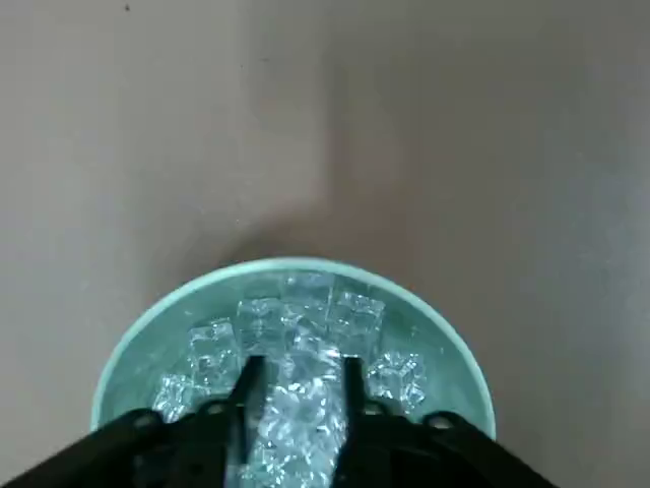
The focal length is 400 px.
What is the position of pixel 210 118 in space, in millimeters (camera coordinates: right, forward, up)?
(-47, 161, 54)

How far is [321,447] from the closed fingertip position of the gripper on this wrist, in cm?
3.2

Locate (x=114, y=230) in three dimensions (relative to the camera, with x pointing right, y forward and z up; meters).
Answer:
(-0.091, 0.168, 0.008)

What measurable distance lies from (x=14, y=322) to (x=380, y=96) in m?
0.19

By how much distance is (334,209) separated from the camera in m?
0.17

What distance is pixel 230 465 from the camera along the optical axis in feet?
0.34

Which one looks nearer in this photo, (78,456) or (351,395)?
(78,456)

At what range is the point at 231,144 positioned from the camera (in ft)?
0.53

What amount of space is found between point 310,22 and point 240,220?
0.08 metres

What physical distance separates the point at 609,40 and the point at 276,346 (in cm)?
18.2

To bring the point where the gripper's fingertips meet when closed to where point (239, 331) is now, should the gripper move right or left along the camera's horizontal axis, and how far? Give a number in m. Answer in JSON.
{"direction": "left", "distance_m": 0.026}

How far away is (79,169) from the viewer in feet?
0.54

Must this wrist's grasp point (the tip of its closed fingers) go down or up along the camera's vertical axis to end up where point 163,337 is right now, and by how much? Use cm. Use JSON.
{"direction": "up", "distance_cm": 1.9}

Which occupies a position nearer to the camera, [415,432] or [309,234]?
[415,432]

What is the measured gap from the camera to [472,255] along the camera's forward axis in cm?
17.4

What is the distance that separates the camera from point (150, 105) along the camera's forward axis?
6.26 inches

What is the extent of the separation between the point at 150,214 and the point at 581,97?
18.7 centimetres

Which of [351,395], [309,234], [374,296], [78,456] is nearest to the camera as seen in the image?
[78,456]

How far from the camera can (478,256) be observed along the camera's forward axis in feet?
0.57

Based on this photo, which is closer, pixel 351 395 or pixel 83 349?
pixel 351 395

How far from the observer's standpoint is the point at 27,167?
163 millimetres

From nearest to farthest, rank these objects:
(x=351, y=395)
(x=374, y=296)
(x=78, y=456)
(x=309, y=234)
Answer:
(x=78, y=456) < (x=351, y=395) < (x=374, y=296) < (x=309, y=234)

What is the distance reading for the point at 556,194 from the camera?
0.17 m

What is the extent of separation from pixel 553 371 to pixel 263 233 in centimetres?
15.0

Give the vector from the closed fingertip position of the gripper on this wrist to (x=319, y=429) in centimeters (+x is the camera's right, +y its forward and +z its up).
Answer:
(0.5, 0.4, -2.3)

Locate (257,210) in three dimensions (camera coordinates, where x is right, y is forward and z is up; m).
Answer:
(-0.029, 0.168, 0.016)

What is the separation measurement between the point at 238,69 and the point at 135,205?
0.233 feet
